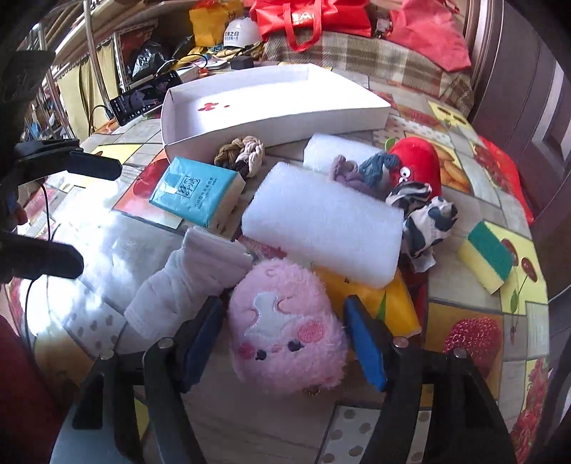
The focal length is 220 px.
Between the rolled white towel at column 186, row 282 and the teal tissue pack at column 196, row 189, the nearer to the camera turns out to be the rolled white towel.
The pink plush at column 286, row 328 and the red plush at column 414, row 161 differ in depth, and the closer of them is the pink plush.
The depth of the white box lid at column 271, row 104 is 0.303 metres.
